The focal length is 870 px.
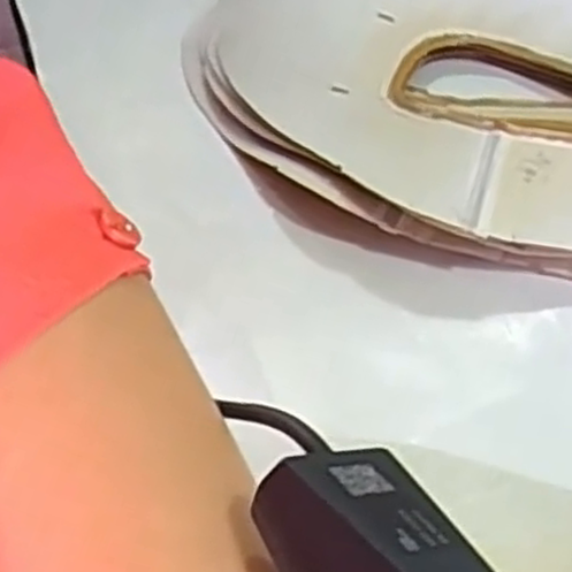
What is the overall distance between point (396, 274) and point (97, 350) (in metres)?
0.168

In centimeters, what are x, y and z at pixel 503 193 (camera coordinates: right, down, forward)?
(8.7, -3.7, 34.2)

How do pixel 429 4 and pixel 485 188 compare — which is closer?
pixel 485 188

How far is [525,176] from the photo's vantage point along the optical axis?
13.77 inches

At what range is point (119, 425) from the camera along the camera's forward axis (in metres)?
0.198

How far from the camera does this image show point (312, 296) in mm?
360

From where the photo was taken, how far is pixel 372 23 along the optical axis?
0.438 m

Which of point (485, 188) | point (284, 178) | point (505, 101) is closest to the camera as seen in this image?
point (485, 188)

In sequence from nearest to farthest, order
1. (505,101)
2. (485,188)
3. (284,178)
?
(485,188), (284,178), (505,101)

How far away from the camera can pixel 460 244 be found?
338mm

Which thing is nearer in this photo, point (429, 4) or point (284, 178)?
point (284, 178)

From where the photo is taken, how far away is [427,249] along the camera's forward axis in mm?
344

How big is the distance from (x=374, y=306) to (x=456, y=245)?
0.134ft

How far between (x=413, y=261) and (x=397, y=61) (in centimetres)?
12.1

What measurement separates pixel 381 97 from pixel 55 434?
258mm

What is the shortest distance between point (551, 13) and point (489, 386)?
237 millimetres

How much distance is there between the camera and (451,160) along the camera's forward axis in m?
0.349

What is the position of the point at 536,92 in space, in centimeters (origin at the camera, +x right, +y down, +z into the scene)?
(12.3, -9.5, 41.7)

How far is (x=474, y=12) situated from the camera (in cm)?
44.2

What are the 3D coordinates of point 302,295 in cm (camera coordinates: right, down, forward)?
(0.7, 0.4, 36.4)

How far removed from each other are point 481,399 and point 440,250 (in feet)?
0.214

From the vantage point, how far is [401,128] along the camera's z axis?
379mm
